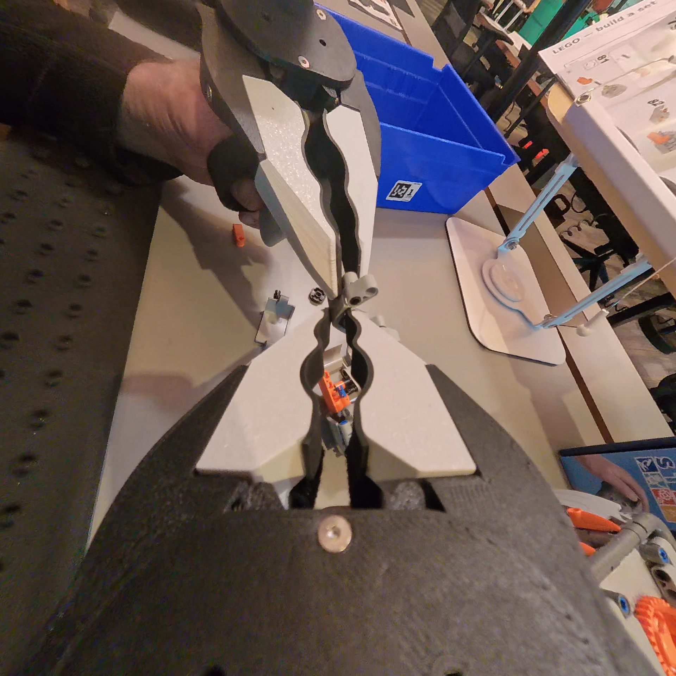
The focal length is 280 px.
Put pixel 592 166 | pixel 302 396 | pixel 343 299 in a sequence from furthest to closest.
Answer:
pixel 592 166, pixel 343 299, pixel 302 396

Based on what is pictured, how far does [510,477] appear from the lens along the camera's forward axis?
2.46 inches

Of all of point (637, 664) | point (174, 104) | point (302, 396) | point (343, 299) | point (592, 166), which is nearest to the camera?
point (637, 664)

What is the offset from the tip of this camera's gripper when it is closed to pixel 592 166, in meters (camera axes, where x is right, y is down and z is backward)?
(0.251, -0.154, -0.127)

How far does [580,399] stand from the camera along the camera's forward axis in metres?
0.366

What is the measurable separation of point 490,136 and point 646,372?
8.842ft

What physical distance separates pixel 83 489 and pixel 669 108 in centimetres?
52.4

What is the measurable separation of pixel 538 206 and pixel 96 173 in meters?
0.482

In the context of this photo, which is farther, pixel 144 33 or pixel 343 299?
pixel 144 33

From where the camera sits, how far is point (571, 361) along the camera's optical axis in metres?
0.397

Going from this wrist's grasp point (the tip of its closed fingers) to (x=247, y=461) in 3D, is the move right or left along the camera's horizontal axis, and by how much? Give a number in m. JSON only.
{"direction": "left", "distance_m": 0.021}

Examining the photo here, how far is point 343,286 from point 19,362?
18.1 centimetres

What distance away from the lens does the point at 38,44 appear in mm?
179

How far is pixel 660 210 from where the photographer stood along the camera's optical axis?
8.81 inches

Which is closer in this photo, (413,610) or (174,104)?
(413,610)

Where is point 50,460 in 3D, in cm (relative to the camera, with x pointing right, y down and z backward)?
(-14.5, 6.2, -14.2)

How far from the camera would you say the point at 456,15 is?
193.5 cm

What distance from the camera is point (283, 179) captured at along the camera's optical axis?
0.400ft

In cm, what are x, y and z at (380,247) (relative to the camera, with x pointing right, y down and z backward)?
(5.2, -11.1, -34.7)

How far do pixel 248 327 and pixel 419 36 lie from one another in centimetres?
119.5

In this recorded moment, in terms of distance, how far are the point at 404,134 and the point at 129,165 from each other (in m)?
0.246

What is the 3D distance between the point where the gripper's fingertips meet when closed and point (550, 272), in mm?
508

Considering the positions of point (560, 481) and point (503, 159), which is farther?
point (503, 159)

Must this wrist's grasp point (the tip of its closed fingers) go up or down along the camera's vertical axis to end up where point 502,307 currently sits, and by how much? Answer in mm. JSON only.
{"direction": "up", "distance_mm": 27}

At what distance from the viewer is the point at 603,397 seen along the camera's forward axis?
0.388m

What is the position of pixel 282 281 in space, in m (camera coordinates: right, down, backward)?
(-0.052, -0.053, -0.270)

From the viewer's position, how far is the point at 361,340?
0.107 meters
